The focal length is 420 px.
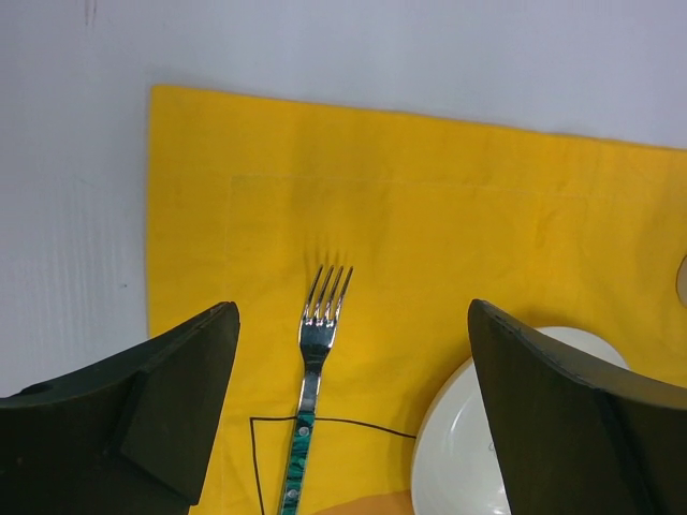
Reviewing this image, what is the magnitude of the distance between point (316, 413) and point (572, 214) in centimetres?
23.4

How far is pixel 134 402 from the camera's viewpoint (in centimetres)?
8.1

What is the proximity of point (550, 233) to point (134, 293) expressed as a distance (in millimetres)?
281

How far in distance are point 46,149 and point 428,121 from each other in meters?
0.217

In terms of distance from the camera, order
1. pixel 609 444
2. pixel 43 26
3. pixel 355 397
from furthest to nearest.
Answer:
1. pixel 355 397
2. pixel 43 26
3. pixel 609 444

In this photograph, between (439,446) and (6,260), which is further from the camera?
(439,446)

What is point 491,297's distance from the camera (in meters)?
0.302

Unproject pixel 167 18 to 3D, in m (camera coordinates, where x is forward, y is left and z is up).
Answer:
(0.221, 0.096, 0.128)

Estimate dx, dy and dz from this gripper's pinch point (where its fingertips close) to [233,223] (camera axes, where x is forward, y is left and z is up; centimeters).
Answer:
(9.7, 6.9, 3.9)

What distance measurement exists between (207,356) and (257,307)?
140 millimetres

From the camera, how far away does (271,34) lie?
0.236 meters

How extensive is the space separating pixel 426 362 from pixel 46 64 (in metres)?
0.283

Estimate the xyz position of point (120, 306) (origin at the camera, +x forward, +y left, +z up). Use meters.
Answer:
(0.238, 0.130, -0.028)

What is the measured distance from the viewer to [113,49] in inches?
8.53

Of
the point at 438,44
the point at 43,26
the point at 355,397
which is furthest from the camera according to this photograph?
the point at 355,397

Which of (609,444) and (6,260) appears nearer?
(609,444)

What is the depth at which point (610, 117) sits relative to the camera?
1.003 feet

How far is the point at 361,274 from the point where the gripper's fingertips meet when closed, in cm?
12.4

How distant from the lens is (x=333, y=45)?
24.6 cm

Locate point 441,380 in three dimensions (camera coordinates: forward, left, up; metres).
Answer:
(0.302, -0.067, -0.088)

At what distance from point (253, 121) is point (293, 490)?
0.239m

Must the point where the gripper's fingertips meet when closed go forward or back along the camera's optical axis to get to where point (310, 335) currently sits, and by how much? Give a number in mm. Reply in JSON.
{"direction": "forward", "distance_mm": 120}

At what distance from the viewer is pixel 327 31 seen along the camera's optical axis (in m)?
0.244

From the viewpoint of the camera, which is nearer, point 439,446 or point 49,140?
point 49,140

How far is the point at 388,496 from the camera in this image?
307 mm

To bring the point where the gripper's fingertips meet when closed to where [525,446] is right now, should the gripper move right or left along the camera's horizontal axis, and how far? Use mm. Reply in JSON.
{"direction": "right", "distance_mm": 41}

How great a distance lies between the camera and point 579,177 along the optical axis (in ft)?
1.002
